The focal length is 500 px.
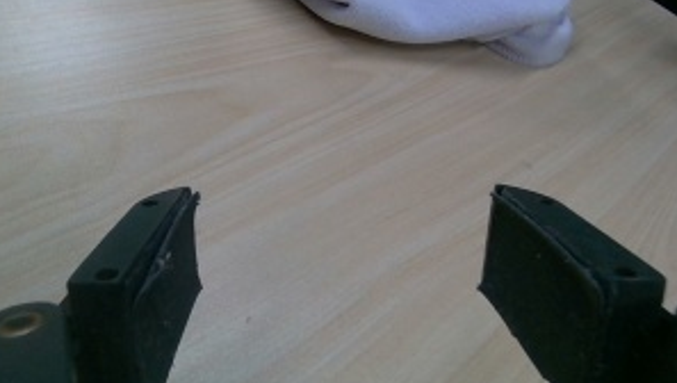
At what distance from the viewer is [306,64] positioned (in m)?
0.257

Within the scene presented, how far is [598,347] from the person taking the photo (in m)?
0.073

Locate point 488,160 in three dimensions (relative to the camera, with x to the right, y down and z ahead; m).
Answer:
(0.077, -0.016, 0.262)

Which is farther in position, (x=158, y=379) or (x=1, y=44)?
(x=1, y=44)

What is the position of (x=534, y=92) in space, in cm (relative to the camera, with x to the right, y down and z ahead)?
(12.4, -6.3, 32.6)

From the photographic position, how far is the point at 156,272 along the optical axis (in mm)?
75

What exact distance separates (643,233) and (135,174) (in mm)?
254

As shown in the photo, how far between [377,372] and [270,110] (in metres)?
0.122

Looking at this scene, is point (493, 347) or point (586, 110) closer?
point (493, 347)

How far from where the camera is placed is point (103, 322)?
0.065m

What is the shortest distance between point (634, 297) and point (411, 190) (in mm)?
157

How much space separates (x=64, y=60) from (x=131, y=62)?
0.027 m

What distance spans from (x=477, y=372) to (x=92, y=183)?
0.152 metres

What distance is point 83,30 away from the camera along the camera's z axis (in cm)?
21.4

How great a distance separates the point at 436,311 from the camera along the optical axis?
0.622 feet

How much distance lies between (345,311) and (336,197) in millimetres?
51

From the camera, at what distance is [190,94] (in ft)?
0.698

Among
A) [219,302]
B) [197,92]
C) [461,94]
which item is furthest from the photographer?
[461,94]

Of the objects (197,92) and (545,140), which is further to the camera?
(545,140)

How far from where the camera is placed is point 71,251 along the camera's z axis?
0.150 meters

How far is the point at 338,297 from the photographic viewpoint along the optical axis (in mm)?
177

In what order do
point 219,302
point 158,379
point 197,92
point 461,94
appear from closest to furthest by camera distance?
point 158,379
point 219,302
point 197,92
point 461,94

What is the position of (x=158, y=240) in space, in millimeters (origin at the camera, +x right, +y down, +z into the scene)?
(-30, 8, 79)
